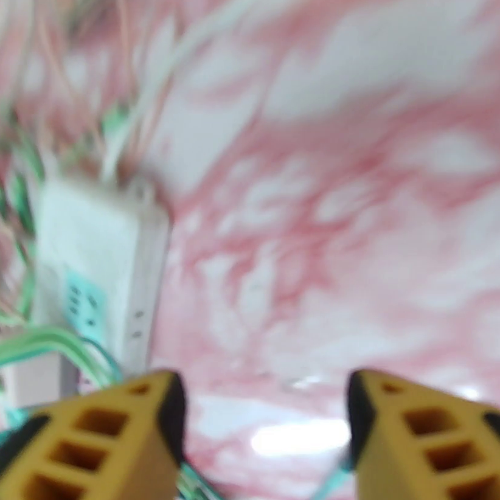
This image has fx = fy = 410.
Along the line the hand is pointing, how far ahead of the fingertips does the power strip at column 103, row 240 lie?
Roughly 0.098 m.
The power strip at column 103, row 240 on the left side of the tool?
Yes.
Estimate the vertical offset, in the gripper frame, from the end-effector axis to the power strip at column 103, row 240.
Down 0.020 m.
